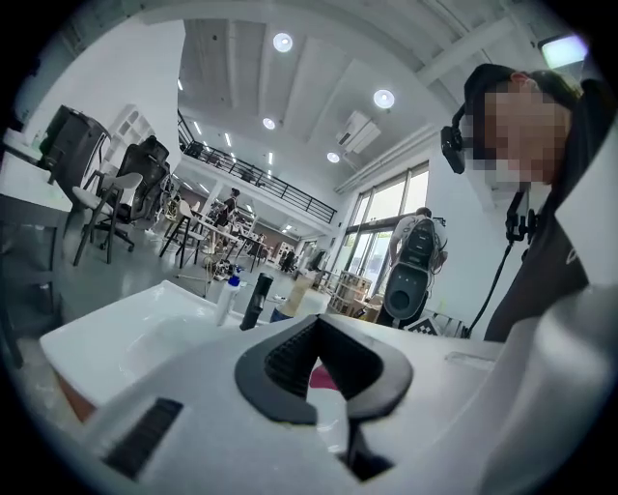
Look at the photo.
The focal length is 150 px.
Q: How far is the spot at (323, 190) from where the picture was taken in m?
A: 6.96 m
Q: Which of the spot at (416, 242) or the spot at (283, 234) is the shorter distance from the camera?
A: the spot at (416, 242)
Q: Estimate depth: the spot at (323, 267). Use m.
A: 5.55 m
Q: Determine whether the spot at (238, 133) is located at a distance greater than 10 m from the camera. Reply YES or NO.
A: NO
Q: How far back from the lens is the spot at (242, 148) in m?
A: 5.66 m
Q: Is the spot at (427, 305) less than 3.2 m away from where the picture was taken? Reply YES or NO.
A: YES
